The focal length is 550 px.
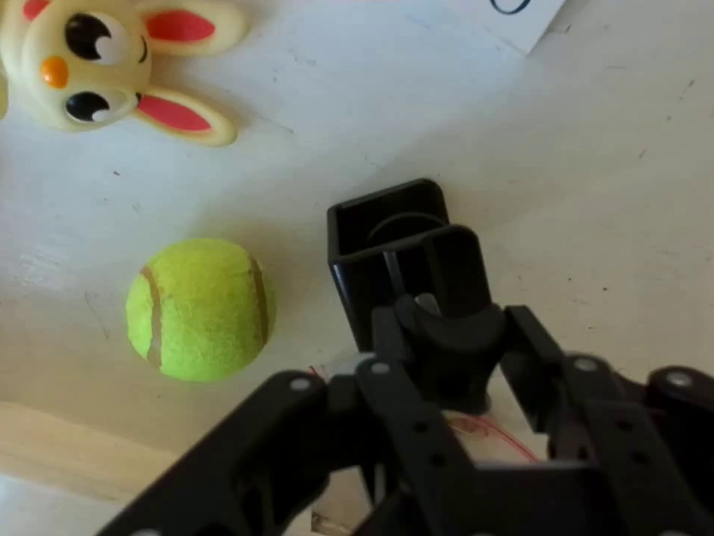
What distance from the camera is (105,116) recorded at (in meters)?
0.205

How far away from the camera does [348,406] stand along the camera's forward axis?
0.120m

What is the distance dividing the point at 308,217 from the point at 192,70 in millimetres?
80

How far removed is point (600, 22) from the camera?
23.1 centimetres

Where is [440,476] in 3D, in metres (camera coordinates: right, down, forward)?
(0.013, 0.033, 0.085)

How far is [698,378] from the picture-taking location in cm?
11.8

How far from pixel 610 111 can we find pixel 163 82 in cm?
19.5

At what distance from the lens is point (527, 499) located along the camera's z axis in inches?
3.49

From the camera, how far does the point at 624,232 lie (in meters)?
0.267

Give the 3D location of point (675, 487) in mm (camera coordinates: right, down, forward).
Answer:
(47, 33, 81)

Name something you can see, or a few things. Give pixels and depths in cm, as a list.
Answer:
- tennis ball [199,309]: 21.0 cm

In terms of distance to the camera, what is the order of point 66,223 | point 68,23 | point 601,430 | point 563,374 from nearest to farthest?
point 601,430 < point 563,374 < point 68,23 < point 66,223

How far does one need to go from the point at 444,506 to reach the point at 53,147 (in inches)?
9.20

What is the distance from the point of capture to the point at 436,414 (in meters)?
0.101

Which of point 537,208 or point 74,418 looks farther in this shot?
point 74,418

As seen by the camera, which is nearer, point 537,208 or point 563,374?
point 563,374

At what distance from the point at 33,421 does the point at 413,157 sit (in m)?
0.231

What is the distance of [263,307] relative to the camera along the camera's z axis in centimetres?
22.7
